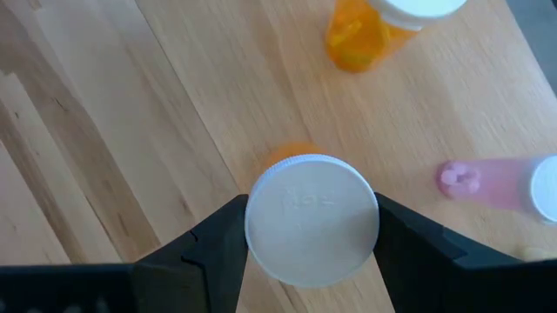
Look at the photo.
(1) Which of the point at [140, 59] or the point at [163, 29] is the shorter distance from the camera?
Solution: The point at [163, 29].
(2) Quick one: depth of the point at [217, 132]?
Solution: 157 mm.
(3) What's the distance to the point at [325, 255] from the camera position?
Solution: 89 mm.
(4) what depth is the point at [95, 156] at
Solution: 289 mm.
(5) Which of the point at [486, 165] and the point at [197, 142] is at the greater distance from the camera?
Solution: The point at [197, 142].
(6) Can you measure the point at [95, 156] to the point at [140, 59]?
Solution: 112 mm.
(7) What is the direct line distance between the point at [163, 29] and the point at [486, 165]?
Solution: 186 mm.
(8) How far off is the point at [217, 132] from the point at [197, 142]?
Solution: 151 mm.
